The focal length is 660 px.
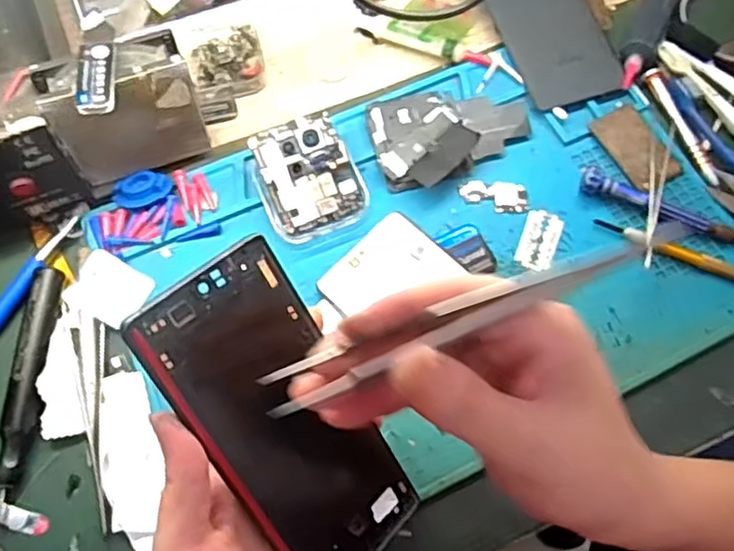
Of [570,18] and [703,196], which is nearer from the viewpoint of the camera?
[703,196]

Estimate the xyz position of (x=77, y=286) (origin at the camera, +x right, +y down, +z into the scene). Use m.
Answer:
(-0.173, 0.007, 0.400)

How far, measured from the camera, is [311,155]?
0.421 m

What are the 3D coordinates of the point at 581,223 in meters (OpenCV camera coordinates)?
(0.140, -0.034, 0.424)

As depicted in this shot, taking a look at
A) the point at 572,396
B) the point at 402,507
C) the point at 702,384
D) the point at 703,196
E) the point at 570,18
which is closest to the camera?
the point at 572,396

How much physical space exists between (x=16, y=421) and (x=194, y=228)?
5.84 inches

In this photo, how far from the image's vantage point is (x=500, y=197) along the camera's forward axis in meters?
0.433

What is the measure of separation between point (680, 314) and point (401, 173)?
196 mm

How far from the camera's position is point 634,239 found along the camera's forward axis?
0.413 meters

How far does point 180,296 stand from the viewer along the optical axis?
27.3 centimetres

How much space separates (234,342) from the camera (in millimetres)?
292

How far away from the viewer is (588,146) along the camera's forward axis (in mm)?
449

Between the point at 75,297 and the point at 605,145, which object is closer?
the point at 75,297

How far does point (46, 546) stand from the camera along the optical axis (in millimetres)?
355

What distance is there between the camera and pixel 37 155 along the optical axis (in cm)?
37.3

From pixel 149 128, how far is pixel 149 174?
31mm

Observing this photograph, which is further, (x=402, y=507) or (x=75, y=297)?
(x=75, y=297)

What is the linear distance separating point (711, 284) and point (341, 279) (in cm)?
23.2

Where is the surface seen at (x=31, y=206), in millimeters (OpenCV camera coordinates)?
(-205, -42, 412)

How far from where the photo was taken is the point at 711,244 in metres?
0.418

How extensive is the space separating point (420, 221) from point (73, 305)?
0.217 metres

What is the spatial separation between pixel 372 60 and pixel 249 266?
0.244m

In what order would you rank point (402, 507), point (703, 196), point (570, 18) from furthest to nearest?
point (570, 18)
point (703, 196)
point (402, 507)
